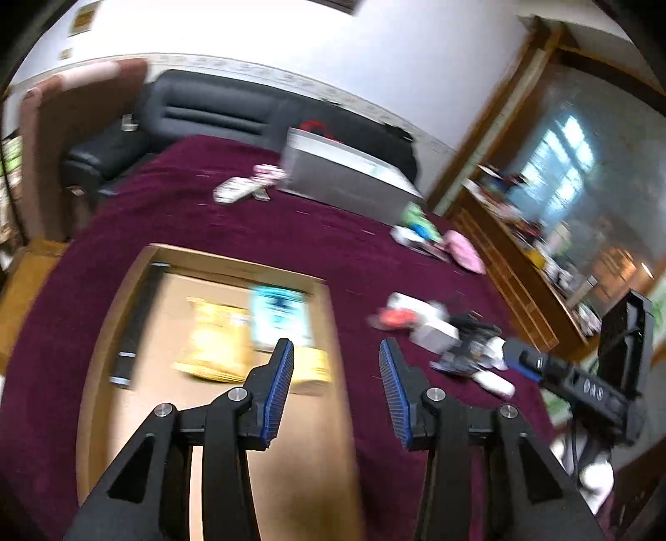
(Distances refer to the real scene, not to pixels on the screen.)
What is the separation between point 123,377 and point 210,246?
200 millimetres

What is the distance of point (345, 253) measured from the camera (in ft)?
1.40

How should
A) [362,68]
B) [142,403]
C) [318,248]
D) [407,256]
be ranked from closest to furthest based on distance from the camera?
1. [142,403]
2. [318,248]
3. [407,256]
4. [362,68]

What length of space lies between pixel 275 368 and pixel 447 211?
170.0 cm

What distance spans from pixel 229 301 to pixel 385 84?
1.71 m

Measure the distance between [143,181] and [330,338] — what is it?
38.7 cm

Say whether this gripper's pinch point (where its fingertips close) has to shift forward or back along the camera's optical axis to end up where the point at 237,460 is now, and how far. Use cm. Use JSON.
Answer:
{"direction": "back", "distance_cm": 8.1}

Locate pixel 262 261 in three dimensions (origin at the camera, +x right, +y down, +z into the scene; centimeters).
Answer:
(-9.5, -2.7, 32.8)

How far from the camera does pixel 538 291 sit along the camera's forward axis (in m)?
0.85

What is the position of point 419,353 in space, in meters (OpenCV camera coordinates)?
(0.120, 0.101, 0.338)

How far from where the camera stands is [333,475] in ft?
0.58

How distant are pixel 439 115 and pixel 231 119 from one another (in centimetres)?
140.0

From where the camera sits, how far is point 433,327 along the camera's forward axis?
1.053 ft

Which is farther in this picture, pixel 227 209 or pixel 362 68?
pixel 362 68

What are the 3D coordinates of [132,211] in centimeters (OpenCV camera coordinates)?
(-28.4, -9.9, 26.7)

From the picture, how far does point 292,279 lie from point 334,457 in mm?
191

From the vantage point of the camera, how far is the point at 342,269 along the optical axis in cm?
39.2

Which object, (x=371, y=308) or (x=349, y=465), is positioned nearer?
(x=349, y=465)

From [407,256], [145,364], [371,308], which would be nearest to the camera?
[145,364]

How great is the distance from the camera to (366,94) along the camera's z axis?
1.32 metres

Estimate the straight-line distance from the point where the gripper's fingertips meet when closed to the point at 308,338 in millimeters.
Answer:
127

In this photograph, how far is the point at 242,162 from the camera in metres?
0.49

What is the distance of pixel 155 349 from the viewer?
0.608 ft

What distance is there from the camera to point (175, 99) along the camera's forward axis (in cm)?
91.7

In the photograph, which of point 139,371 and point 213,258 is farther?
point 213,258

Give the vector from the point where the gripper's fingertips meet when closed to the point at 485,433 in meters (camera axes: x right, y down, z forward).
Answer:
(0.048, 0.013, -0.071)

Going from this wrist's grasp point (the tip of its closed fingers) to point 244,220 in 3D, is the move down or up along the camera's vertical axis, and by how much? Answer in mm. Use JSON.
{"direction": "up", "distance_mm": 129}
